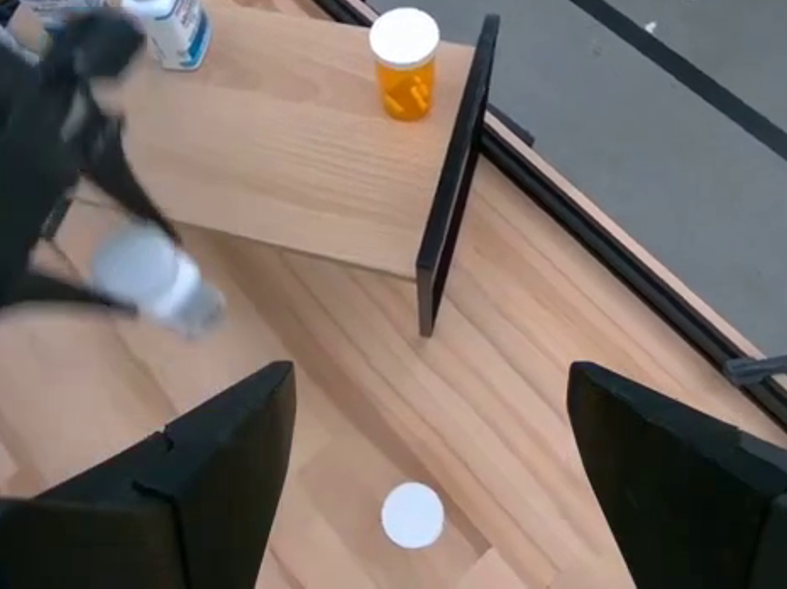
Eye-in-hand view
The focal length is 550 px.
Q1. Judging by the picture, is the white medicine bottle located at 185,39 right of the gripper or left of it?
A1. Left

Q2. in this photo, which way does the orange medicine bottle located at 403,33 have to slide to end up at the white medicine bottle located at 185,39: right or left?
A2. Left

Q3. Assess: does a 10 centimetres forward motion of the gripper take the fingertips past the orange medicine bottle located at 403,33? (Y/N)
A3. N

